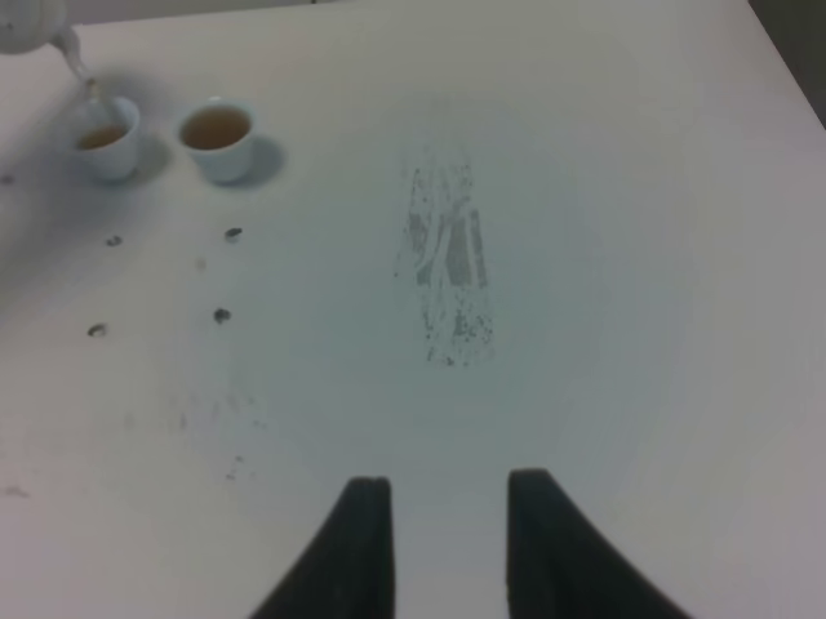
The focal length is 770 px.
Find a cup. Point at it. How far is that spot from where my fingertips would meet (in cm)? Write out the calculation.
Where the fingertips would meet: pixel (440, 513), depth ~ 12.0 cm
Cup: pixel (216, 132), depth ~ 52.5 cm
Ahead = object depth - fingertip depth = 52.5 - 12.0 = 40.5 cm
Right of the fingertips ~ -13.5 cm
Down from the fingertips ~ -15.3 cm
Straight-line distance = sqrt(ahead**2 + right**2 + down**2) = sqrt(40.5**2 + (-13.5)**2 + (-15.3)**2) = 45.3 cm
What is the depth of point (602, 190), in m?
0.510
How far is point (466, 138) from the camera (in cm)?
54.9
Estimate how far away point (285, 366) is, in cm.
43.3
